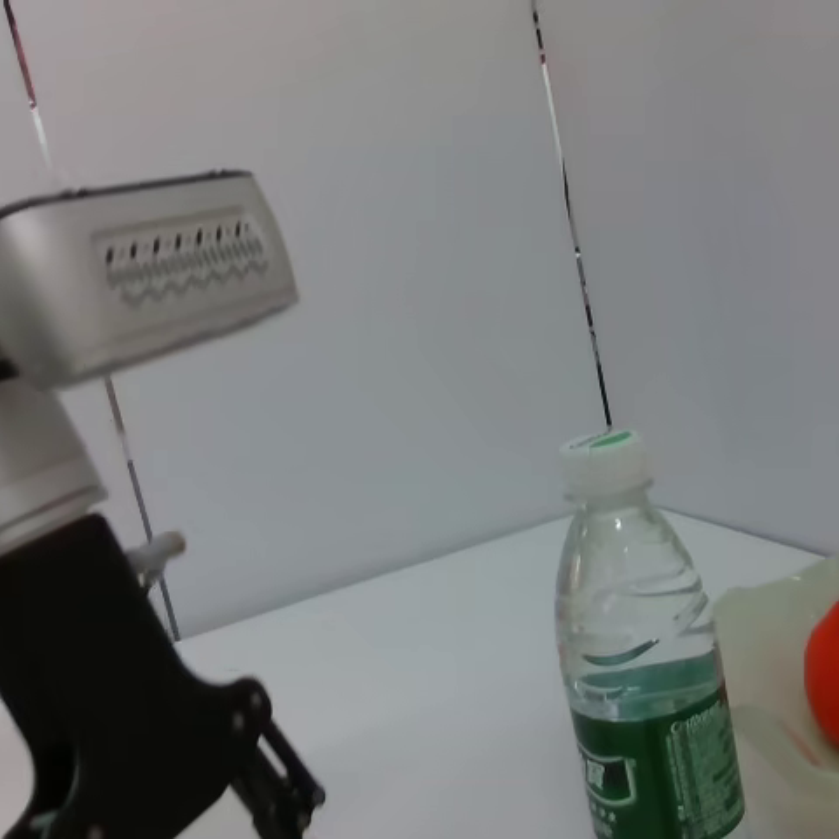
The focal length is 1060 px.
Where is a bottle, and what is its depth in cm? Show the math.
Location: (633, 624)
Edge pixels: (561, 657), (712, 628)
Size in the image = √((712 - 561)² + (657 - 628)²) = 154 px
True size ≈ 5.6 cm
Depth = focal length × true size / size in the image = 1060 × 5.6 / 154 = 38.5 cm
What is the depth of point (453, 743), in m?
0.56
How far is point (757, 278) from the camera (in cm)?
72.4
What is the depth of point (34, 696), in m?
0.29
